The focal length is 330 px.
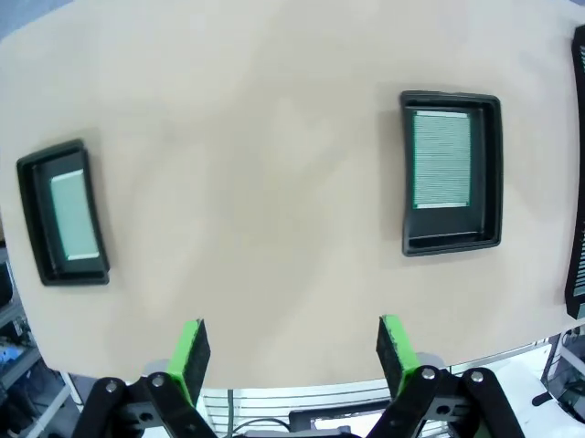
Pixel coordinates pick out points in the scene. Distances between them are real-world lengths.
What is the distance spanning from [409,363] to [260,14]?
38.4 centimetres

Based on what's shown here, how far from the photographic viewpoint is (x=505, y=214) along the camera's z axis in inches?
15.35

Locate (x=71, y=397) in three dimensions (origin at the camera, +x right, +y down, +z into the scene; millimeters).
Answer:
(-1404, 1106, 1551)

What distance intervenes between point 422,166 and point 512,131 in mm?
149

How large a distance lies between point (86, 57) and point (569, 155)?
708mm

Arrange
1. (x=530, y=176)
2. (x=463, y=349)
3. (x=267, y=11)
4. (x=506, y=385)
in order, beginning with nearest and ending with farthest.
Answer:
(x=267, y=11) < (x=530, y=176) < (x=463, y=349) < (x=506, y=385)

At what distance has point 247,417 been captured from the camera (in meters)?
0.625

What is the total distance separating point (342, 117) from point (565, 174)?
1.188ft

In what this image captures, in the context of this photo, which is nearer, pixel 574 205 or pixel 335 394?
pixel 574 205

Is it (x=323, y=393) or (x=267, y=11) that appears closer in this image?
(x=267, y=11)

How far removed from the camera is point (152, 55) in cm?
34.3

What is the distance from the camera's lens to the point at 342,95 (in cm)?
35.8

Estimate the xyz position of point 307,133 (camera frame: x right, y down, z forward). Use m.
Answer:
(0.017, -0.103, 0.368)

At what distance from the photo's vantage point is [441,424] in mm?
651

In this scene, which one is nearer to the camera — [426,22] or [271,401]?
[426,22]

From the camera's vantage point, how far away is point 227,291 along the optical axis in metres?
0.411

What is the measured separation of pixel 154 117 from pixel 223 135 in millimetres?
92

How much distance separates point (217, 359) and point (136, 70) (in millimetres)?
403

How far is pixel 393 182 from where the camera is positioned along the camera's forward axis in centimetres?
38.1

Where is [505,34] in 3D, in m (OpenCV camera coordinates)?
(0.293, -0.261, 0.331)

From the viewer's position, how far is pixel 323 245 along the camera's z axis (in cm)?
39.8

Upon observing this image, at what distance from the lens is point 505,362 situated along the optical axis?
0.593 meters

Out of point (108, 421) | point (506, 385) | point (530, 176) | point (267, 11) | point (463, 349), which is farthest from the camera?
point (506, 385)
